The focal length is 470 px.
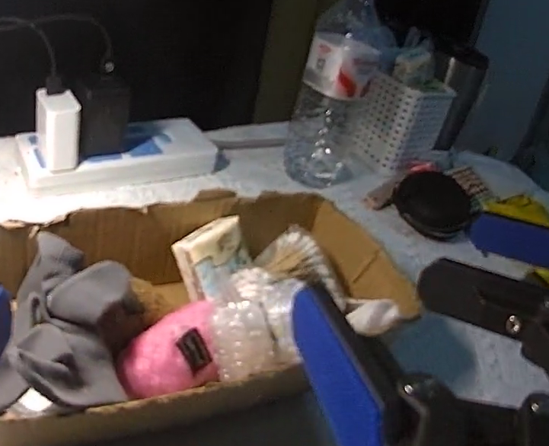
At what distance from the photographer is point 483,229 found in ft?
0.698

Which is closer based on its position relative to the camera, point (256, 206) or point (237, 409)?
point (237, 409)

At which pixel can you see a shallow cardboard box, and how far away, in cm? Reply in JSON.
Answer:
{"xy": [372, 247], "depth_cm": 32.9}

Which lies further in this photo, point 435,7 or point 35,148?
point 435,7

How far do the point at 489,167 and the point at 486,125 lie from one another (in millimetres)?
1697

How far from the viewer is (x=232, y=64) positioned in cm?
98.7

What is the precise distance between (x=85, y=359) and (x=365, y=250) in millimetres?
209

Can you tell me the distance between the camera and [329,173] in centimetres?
49.9

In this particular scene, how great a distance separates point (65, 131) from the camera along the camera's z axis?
33.7 cm

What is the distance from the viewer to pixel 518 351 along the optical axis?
1.259 feet

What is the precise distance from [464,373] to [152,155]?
13.17 inches

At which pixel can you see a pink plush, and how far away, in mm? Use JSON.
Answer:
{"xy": [167, 354], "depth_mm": 233}

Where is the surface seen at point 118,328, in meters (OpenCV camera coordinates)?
(-0.081, 0.058, 0.237)

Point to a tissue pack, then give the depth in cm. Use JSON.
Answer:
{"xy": [212, 255], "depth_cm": 28.6}

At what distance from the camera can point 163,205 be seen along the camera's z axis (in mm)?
292

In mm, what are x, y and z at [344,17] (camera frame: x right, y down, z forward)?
(74, -188, 407)

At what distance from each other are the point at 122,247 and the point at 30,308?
0.094 meters

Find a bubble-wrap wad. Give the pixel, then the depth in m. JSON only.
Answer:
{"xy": [247, 327], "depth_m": 0.245}

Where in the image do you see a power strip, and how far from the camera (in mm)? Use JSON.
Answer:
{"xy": [121, 156], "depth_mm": 397}

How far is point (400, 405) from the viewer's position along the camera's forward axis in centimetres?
8.3

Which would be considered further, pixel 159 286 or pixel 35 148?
pixel 35 148

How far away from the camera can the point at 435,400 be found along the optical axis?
0.082 meters
